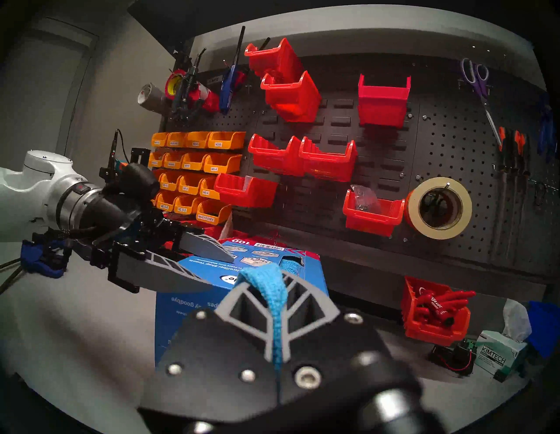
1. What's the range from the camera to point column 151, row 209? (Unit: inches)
9.3 inches
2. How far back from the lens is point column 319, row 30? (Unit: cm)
69.1 centimeters
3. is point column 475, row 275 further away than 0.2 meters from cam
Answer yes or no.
yes
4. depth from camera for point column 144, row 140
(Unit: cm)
111.2 centimeters
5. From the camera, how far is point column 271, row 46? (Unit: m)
0.775 meters
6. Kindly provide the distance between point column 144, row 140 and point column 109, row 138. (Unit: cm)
45.1 centimeters
